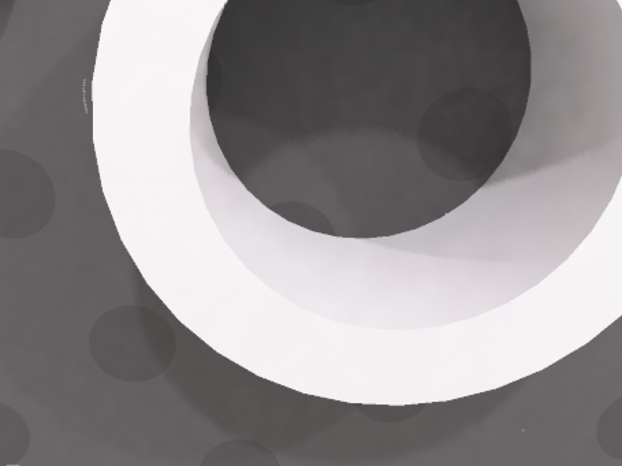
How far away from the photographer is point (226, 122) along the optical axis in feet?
0.55

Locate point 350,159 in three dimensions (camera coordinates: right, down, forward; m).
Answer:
(0.010, -0.018, 0.172)

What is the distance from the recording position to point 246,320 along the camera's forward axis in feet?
0.43

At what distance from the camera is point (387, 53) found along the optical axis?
0.539 feet

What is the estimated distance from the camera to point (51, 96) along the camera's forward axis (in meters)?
0.16

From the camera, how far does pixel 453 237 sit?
0.17 metres

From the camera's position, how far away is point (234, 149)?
0.17 metres

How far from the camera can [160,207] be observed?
0.12 meters

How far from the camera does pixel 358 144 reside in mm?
171

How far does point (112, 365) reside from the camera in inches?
7.36

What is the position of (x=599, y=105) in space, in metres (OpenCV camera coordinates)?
(0.054, -0.024, 0.137)
